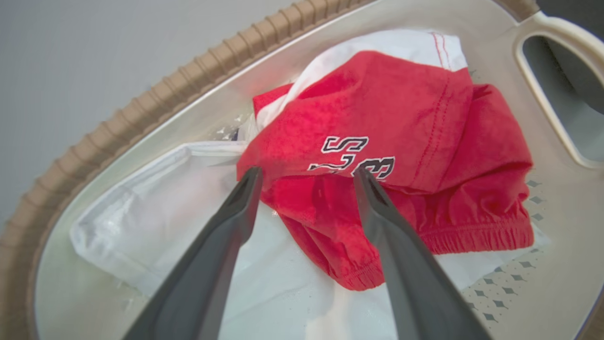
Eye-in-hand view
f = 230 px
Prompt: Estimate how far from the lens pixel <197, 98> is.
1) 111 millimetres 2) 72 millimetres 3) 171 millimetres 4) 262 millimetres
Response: 1

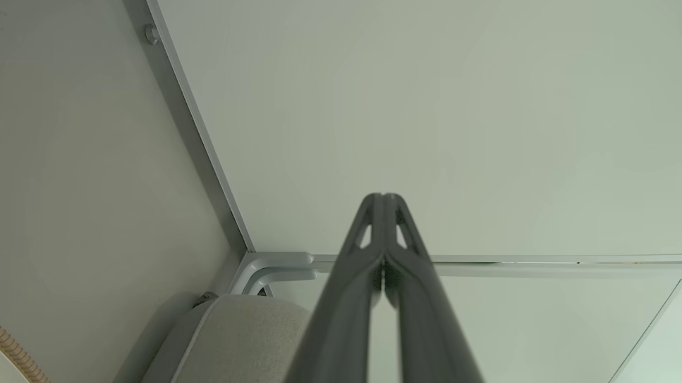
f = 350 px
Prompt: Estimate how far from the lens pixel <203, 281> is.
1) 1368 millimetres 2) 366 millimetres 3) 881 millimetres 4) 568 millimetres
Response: 3

